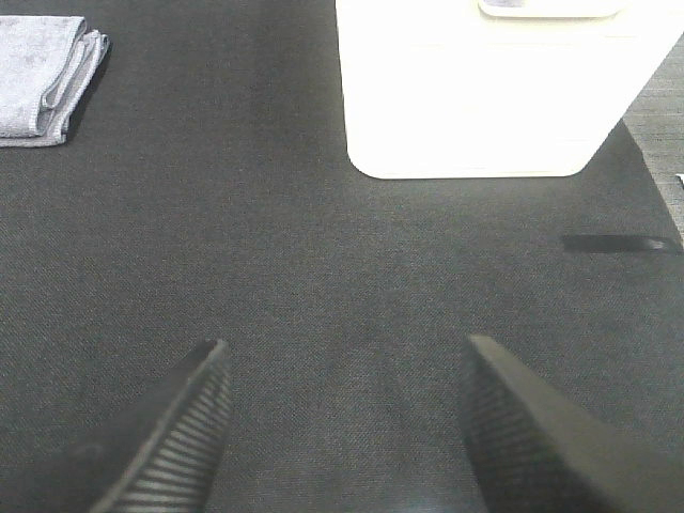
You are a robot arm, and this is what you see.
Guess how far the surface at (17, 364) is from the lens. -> 35.2 cm
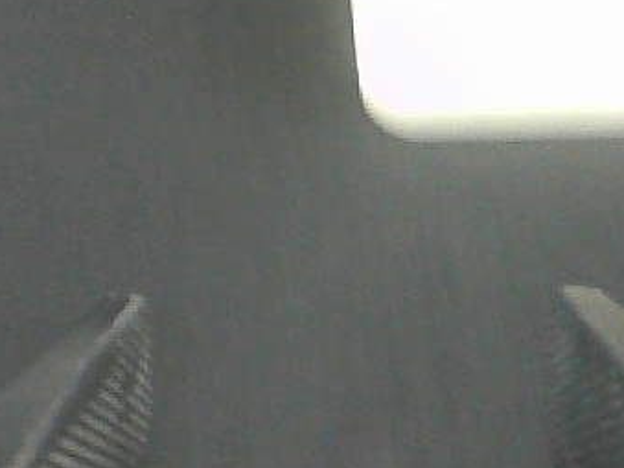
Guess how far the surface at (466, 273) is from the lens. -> 42.3 cm
